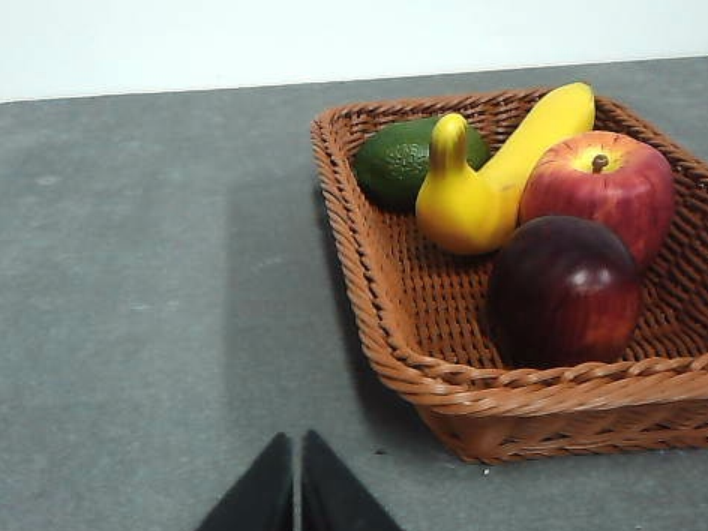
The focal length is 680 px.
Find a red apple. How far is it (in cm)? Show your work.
Pixel: (600, 191)
Endpoints: (538, 166), (672, 216)
Size in the image = √((672 - 538)² + (216 - 166)²) = 143 px
Actual size ≈ 6.5 cm
Depth = focal length · actual size / size in the image = 680 · 6.5 / 143 = 30.9 cm
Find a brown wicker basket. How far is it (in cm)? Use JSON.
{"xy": [557, 398], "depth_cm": 21.5}
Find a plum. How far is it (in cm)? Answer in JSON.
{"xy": [567, 290], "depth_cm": 26.3}
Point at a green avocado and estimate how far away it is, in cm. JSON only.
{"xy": [405, 159], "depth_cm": 40.5}
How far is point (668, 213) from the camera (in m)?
0.319
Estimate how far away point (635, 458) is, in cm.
27.0
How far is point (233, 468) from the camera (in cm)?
27.3
